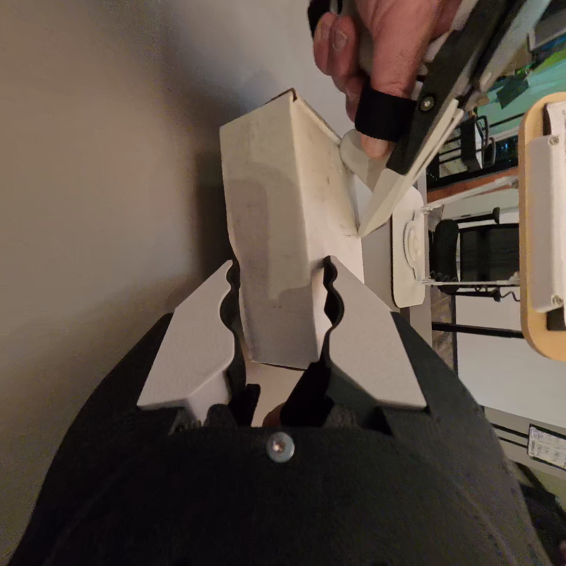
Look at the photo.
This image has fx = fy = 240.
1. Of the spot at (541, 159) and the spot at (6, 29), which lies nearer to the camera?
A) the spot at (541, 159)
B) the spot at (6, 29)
B)
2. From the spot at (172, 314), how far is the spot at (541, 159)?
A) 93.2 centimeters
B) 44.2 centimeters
B)
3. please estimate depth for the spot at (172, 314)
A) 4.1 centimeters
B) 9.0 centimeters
B)
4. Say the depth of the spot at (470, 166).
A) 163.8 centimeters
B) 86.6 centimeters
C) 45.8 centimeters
A)
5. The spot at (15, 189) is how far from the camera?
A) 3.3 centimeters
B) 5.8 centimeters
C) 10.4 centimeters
C)
